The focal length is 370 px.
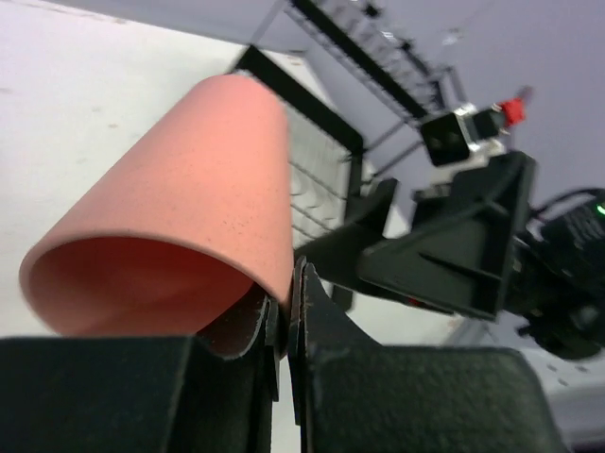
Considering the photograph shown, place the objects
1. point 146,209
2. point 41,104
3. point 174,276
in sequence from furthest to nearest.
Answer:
point 41,104 > point 174,276 > point 146,209

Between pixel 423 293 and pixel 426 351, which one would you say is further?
pixel 423 293

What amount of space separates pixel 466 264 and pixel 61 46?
544 mm

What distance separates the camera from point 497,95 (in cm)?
70.0

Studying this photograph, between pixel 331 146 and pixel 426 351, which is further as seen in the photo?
pixel 331 146

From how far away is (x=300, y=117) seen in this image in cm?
71.1

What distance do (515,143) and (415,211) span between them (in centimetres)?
51.8

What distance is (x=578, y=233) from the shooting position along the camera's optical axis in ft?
0.815

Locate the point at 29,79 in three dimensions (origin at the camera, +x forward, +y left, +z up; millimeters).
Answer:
(416, 318, 171)

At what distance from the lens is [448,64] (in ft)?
2.442

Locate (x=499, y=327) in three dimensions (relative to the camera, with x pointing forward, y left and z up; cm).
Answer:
(78.4, -41.0, -21.0)

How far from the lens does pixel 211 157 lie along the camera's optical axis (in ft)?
0.401

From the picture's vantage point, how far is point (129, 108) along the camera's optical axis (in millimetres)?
484

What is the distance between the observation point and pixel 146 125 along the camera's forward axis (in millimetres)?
492

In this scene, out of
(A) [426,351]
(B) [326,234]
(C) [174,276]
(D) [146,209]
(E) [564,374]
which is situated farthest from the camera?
(E) [564,374]

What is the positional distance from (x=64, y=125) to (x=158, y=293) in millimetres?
375

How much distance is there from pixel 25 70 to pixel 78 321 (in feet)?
1.443

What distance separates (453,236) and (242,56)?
0.526m

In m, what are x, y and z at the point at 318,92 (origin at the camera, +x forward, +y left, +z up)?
(0.854, -0.023, 0.319)

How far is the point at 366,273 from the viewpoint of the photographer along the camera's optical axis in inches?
7.13

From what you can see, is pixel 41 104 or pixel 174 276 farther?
pixel 41 104

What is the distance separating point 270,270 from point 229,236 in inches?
0.61

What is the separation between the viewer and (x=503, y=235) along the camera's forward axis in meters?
0.206
